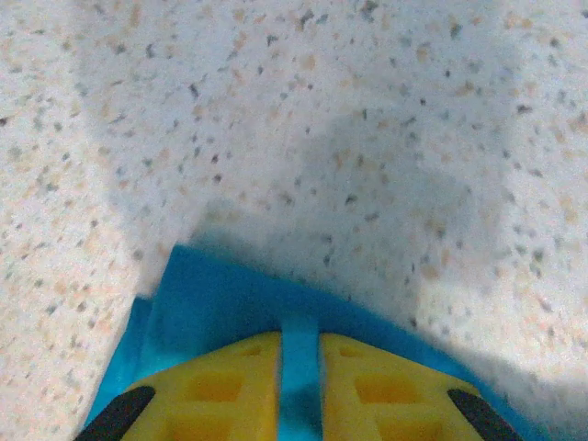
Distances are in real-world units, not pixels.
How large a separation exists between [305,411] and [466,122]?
81mm

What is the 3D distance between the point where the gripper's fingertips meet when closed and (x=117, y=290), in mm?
56

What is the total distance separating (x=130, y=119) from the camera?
95mm

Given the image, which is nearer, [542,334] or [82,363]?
[542,334]

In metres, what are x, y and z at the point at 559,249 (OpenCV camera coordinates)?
(0.062, 0.007, 0.083)

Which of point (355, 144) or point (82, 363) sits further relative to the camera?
point (82, 363)

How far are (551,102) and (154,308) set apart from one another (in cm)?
10.8

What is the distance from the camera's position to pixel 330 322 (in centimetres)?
9.1

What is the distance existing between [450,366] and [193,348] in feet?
0.217

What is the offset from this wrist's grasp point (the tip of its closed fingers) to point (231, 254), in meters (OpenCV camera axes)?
(-0.018, -0.025, 0.003)

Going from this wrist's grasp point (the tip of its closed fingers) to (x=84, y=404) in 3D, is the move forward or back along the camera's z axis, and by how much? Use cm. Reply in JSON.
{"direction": "forward", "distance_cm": 2.0}

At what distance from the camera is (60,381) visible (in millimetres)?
113

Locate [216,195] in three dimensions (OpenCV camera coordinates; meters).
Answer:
(-0.020, -0.007, 0.095)

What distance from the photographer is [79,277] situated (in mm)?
106

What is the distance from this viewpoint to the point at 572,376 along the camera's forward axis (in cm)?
8.7

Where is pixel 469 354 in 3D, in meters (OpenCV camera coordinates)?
(0.045, 0.034, 0.090)

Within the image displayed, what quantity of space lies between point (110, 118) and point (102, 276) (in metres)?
0.045

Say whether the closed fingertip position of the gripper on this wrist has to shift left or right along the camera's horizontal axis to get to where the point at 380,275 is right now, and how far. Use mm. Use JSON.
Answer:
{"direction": "right", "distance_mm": 21}

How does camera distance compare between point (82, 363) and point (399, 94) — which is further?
point (82, 363)

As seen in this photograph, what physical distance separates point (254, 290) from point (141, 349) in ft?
0.121

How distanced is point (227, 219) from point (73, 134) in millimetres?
50

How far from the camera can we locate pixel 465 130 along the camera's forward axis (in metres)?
0.082

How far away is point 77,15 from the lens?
9.3cm

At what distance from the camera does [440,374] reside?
0.223 feet

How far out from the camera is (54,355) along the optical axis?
0.112 m
